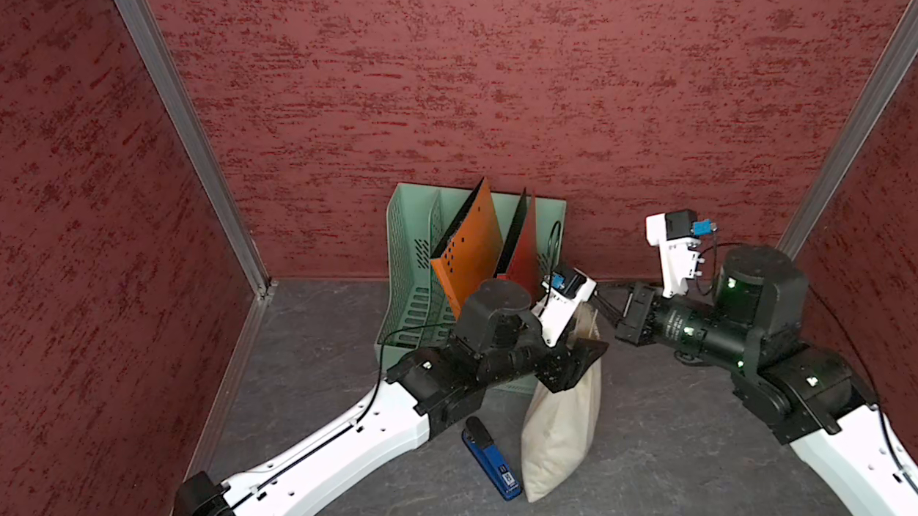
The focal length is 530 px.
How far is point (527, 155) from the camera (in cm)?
101.1
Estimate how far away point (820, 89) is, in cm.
91.9
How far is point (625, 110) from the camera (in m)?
0.943
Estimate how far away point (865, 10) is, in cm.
82.3
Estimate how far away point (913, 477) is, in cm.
42.4
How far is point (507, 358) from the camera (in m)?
0.592
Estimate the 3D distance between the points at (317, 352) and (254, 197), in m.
0.345
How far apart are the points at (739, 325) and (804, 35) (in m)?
0.653
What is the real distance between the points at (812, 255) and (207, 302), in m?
1.239
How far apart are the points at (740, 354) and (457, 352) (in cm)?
27.9
